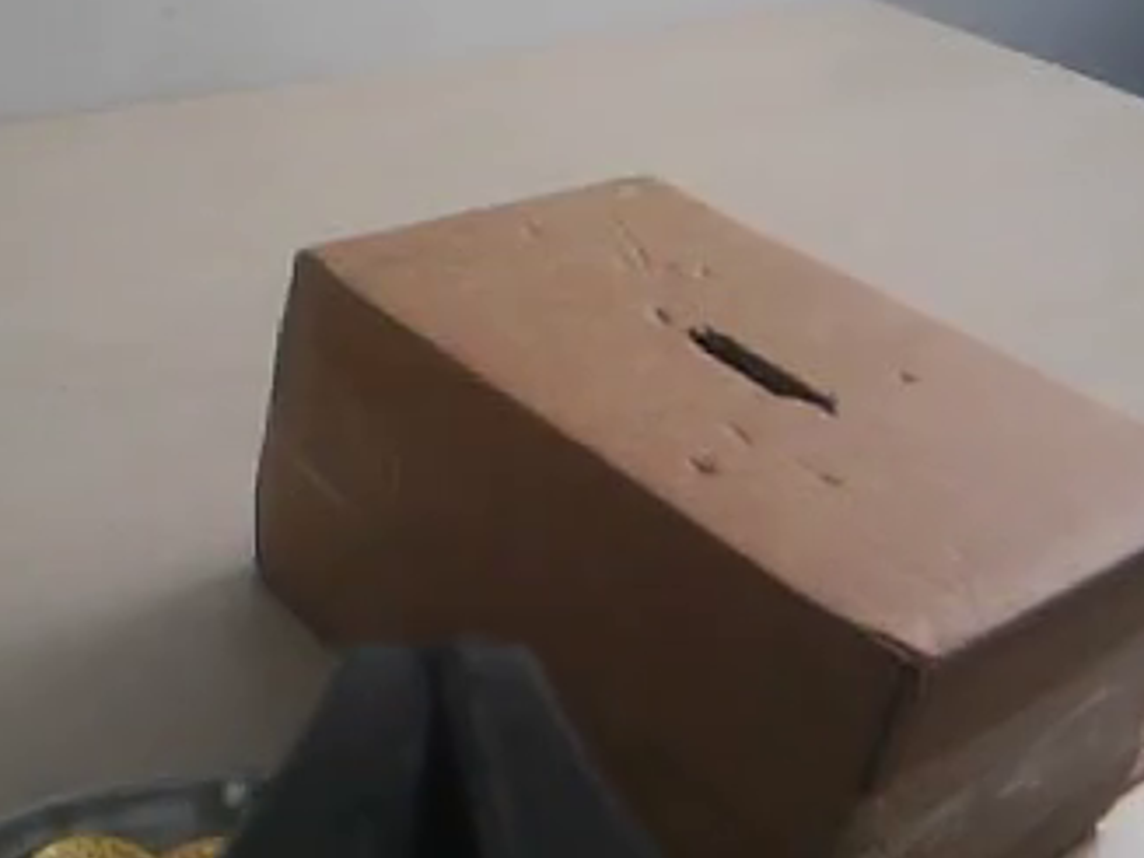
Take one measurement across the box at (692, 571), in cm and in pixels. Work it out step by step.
Real size ≈ 23.0 cm
Endpoints: (277, 362), (1124, 789)
Size in pixels = sqrt((1124 - 277)^2 + (789 - 362)^2) = 949 px
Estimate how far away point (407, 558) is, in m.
0.418
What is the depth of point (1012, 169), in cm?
85.3
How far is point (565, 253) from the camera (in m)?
0.452
